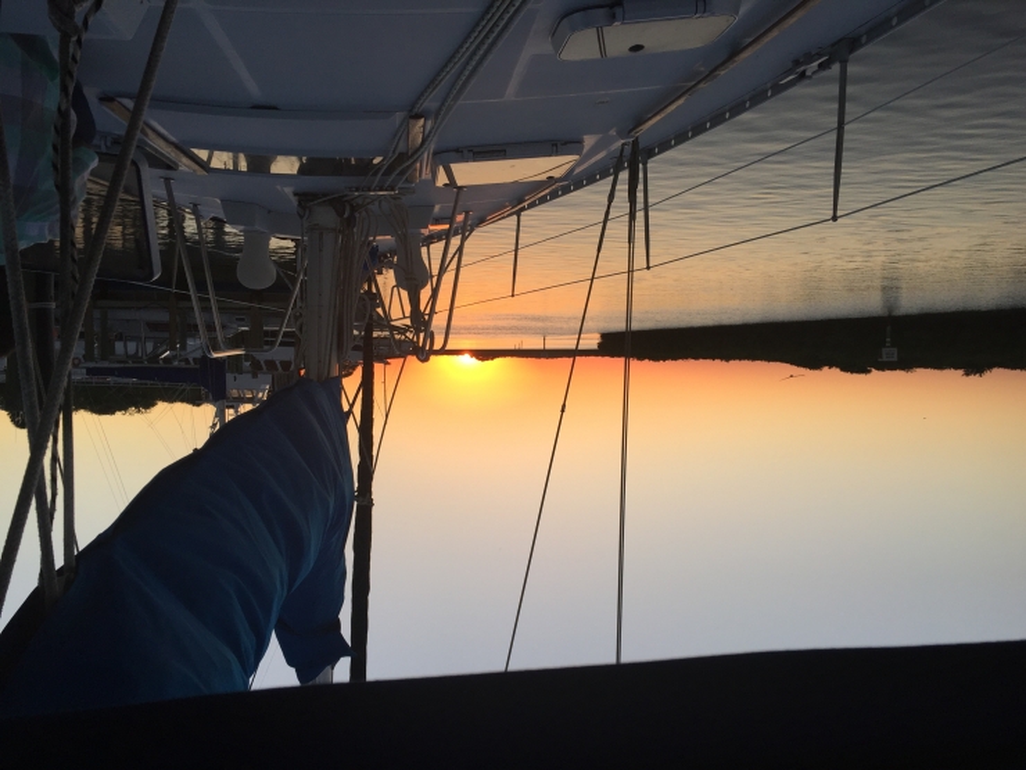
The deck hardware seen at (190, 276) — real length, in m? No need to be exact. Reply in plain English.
I make the deck hardware seen at (190, 276) about 0.8 meters.
